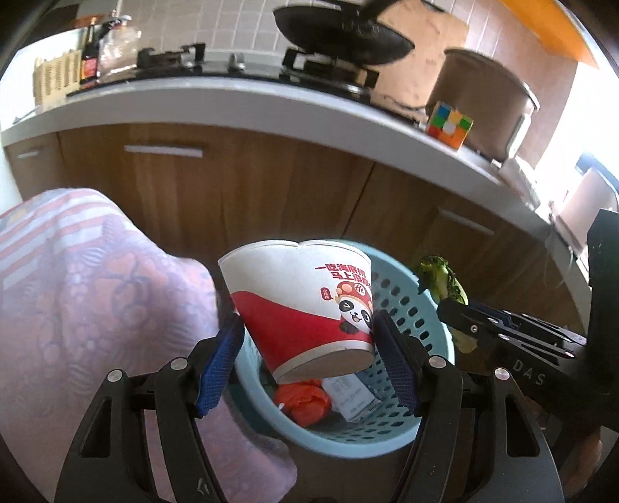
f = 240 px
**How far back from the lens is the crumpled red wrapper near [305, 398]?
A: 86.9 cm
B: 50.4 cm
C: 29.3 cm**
C

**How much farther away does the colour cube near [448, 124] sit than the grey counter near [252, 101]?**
3.5 cm

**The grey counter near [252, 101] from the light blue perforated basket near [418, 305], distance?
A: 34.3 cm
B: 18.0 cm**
A

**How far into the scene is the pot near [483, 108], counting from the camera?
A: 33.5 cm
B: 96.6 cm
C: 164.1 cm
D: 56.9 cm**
A

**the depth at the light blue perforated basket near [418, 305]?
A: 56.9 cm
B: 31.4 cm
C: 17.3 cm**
B

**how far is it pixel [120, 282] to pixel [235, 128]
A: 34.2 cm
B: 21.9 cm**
B

